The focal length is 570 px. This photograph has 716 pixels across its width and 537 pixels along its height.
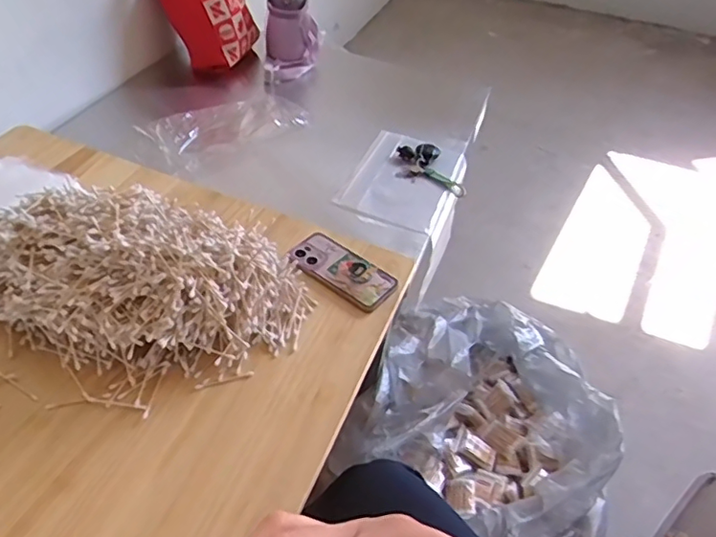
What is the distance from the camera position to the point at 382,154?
1.22m

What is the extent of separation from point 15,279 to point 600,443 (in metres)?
1.06

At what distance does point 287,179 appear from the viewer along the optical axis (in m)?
1.14

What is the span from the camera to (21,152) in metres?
0.99

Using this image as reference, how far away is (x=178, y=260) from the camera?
0.67 m

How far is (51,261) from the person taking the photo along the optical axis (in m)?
0.67

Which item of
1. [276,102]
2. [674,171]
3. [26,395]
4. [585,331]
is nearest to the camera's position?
[26,395]

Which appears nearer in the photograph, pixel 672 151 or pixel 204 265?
pixel 204 265

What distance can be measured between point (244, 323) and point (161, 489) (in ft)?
0.70

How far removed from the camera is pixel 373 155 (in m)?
1.22

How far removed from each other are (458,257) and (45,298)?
1.37 metres

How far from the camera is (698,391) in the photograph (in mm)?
1410

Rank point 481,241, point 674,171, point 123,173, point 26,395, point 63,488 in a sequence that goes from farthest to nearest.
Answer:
point 674,171, point 481,241, point 123,173, point 26,395, point 63,488

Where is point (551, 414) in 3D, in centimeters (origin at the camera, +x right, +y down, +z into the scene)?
(40.8, 30.8, 120.6)

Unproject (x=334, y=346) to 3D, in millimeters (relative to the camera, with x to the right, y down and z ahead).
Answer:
(-31, 103, 748)

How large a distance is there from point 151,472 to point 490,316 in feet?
2.82

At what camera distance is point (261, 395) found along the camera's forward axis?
2.253 feet

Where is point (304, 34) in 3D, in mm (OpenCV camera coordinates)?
(-138, -606, 1481)

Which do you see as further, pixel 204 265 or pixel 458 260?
pixel 458 260

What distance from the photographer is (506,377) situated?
4.256 ft

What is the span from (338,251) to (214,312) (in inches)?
9.93

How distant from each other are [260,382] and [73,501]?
23.4 centimetres
